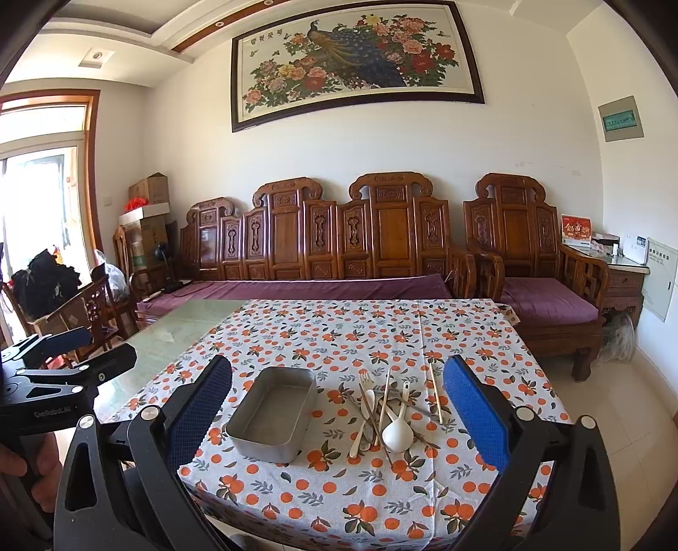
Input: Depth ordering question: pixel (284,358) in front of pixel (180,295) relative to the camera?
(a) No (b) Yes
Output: b
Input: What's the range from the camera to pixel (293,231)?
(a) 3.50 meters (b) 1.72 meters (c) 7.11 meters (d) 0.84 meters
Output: b
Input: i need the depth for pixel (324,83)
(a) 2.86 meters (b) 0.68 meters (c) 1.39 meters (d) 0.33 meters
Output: c
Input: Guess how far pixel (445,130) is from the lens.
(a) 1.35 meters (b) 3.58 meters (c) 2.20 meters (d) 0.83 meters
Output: a
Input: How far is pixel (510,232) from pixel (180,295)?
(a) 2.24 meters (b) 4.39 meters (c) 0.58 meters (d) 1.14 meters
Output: a
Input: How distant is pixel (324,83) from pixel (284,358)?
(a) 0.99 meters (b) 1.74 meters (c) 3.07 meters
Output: b
